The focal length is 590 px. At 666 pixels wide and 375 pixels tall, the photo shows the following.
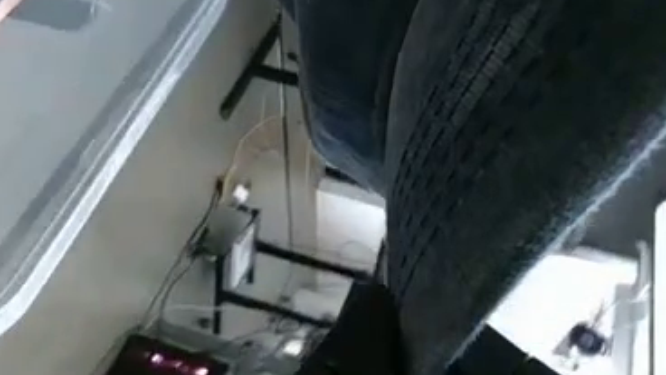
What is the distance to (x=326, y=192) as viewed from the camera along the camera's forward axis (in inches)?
211.50

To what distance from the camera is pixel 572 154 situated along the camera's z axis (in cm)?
7.2

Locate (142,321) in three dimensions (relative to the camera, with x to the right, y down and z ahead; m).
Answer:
(-0.934, 0.657, 2.878)

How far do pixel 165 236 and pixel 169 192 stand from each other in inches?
9.14

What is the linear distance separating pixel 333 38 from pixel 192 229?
3123mm

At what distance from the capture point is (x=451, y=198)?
84 mm

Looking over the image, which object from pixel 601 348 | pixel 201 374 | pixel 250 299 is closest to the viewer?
pixel 201 374

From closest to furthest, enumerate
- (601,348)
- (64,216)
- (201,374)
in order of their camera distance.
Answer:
(64,216) → (201,374) → (601,348)

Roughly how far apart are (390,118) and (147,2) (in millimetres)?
276

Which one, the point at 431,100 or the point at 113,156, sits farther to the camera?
the point at 113,156

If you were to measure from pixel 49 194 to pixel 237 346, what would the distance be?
2841 mm

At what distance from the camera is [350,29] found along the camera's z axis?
12.1 cm

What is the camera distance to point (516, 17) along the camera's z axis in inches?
3.07

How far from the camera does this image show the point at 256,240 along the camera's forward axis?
12.033ft

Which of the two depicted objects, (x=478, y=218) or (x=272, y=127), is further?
(x=272, y=127)

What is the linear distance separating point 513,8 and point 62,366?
2.579 m

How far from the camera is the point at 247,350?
2948mm

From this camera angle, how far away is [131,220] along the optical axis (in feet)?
8.167

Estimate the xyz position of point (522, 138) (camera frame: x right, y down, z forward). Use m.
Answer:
(0.025, -0.006, 0.077)

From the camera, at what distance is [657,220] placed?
10.162 ft

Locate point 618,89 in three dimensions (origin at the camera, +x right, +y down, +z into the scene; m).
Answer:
(0.034, -0.012, 0.069)

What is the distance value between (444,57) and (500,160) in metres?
0.020

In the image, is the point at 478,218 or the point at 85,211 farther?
the point at 85,211
